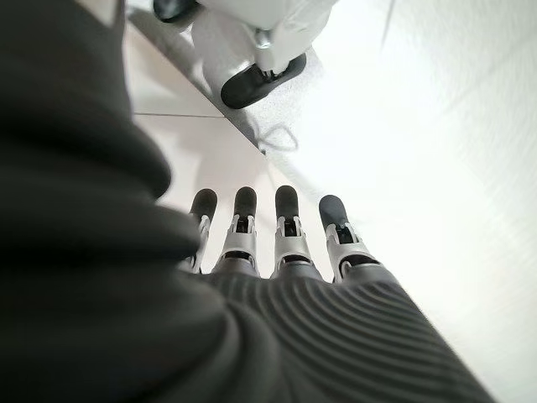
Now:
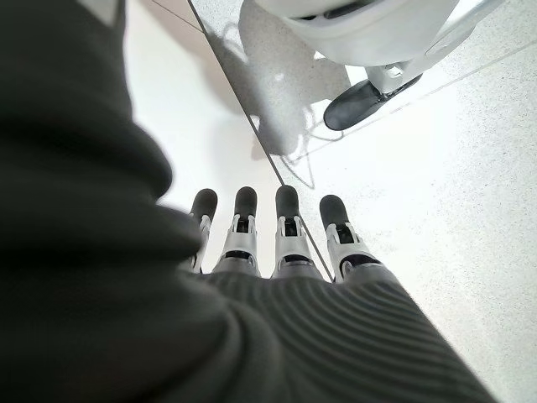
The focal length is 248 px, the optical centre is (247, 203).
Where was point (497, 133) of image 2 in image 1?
[519, 114]
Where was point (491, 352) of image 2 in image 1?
out of view
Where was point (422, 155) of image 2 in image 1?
[457, 153]
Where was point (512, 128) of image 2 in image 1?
[531, 105]
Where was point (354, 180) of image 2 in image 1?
[399, 196]
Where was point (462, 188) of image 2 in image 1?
[506, 171]
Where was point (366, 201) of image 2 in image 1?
[417, 212]
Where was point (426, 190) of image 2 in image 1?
[473, 183]
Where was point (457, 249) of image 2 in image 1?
[522, 228]
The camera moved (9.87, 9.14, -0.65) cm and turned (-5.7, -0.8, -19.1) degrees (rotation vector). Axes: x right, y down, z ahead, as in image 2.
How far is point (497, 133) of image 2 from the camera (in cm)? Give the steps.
Match in image 1: (519, 114)
Lens distortion: too large to triangulate
Estimated depth ~ 43.4 cm
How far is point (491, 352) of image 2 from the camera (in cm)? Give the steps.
Match in image 1: out of view, so can't triangulate
Estimated depth ~ 52.5 cm
